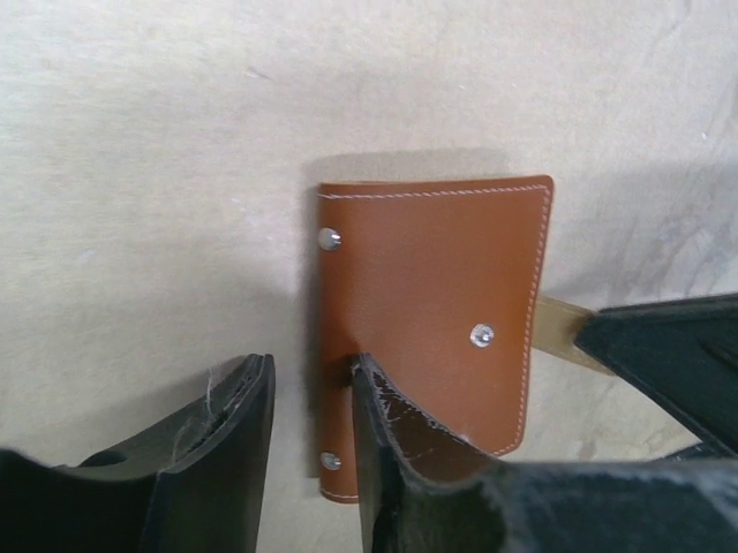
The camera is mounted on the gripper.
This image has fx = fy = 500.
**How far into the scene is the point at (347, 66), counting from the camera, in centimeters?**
14 centimeters

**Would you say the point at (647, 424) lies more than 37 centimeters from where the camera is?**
nope

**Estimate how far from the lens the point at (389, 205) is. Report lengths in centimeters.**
14 centimeters

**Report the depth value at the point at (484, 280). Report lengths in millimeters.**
166 millimeters

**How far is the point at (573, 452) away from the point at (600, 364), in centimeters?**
8 centimeters

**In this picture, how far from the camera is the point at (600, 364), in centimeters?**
19 centimeters

